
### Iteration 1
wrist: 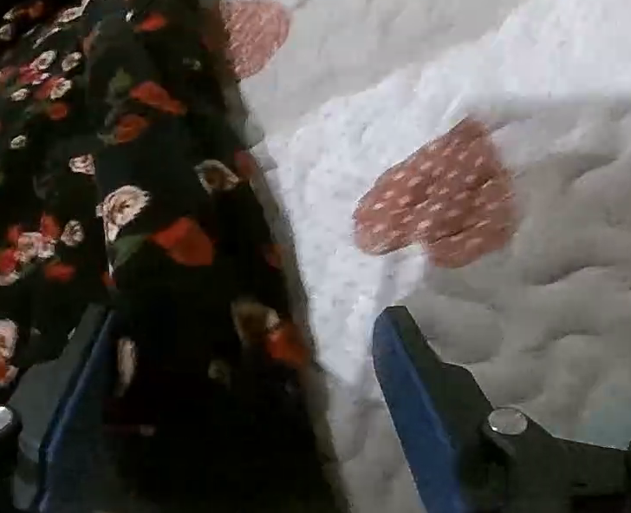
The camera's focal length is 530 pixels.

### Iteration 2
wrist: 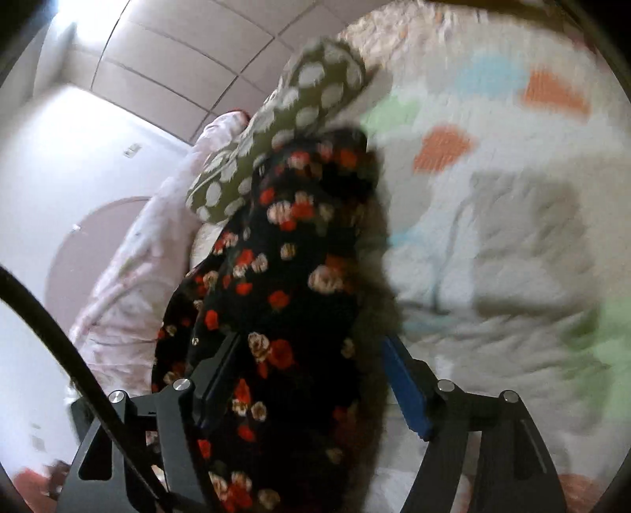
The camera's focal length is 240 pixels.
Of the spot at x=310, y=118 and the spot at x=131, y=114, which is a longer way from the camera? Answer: The spot at x=131, y=114
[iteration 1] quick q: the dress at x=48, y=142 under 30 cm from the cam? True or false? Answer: True
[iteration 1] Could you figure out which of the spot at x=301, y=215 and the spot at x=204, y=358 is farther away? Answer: The spot at x=301, y=215
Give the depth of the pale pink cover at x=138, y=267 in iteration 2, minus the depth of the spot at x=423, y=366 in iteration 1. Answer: 39.4 cm
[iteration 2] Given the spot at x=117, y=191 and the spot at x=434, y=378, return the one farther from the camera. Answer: The spot at x=117, y=191
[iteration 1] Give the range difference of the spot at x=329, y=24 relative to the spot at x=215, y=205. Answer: 5.3 cm
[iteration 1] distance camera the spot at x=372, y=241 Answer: 14.5 cm
